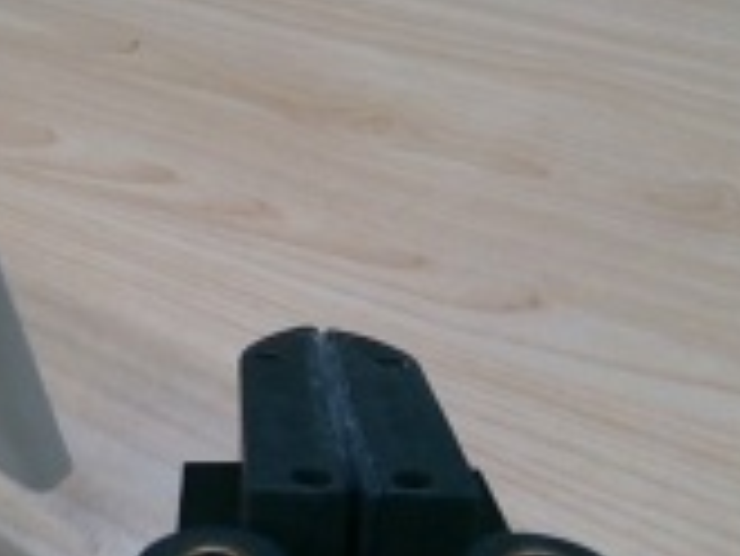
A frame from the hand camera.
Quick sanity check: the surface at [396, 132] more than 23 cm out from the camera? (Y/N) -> Y.
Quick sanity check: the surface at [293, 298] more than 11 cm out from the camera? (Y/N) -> Y.
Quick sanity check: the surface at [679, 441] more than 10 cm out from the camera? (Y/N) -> Y.
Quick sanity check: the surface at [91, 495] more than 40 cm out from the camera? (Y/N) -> N.
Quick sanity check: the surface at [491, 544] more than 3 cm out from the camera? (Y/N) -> Y.
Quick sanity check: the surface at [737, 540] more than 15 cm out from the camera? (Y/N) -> Y.
